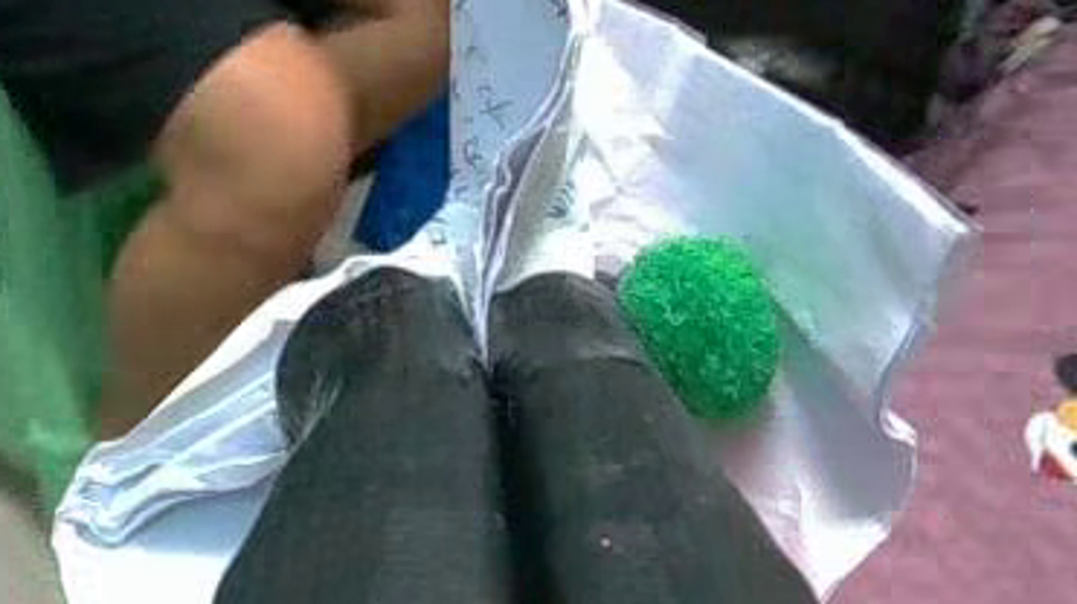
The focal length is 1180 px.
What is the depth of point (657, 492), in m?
0.07
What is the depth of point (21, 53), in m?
0.83
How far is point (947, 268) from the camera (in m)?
0.10
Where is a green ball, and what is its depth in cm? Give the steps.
Pixel: (692, 294)
Opposite edges: (665, 242), (755, 408)
Size in pixels = √((755 − 665)² + (408 − 242)²) = 189 px
Physical size ≈ 1.8 cm
Distance = focal length × physical size ÷ size in pixels = 1180 × 1.8 ÷ 189 = 11.2 cm
